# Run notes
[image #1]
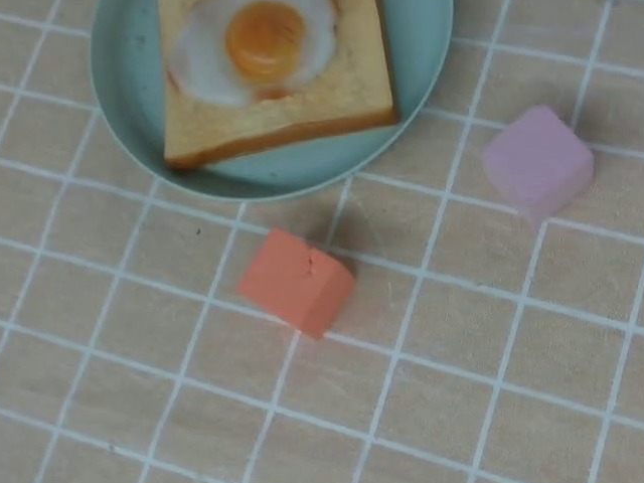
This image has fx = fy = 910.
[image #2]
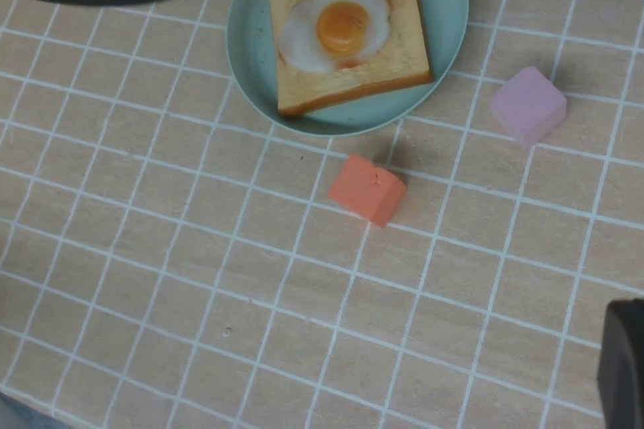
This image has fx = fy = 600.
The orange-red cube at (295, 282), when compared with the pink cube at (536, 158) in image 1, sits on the left.
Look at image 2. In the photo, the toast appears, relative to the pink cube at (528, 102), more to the left.
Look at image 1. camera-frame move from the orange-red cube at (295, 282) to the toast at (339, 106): 2 cm right, 8 cm up and 4 cm forward
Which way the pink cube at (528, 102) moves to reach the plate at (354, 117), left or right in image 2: left.
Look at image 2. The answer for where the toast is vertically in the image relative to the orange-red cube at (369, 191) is up.
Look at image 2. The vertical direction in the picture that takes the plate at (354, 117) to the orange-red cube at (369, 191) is down.
